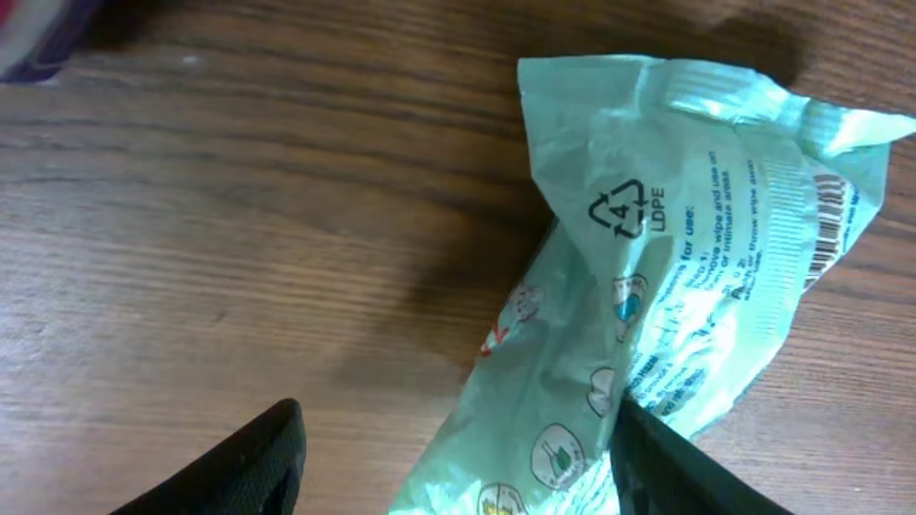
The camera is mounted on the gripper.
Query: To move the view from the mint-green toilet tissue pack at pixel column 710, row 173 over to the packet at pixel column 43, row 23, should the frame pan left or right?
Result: left
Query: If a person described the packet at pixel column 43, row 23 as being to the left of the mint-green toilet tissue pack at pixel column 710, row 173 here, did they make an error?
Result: no
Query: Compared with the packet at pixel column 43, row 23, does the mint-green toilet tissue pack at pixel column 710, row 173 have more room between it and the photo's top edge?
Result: yes
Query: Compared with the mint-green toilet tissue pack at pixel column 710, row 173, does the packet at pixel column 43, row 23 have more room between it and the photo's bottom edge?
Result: yes
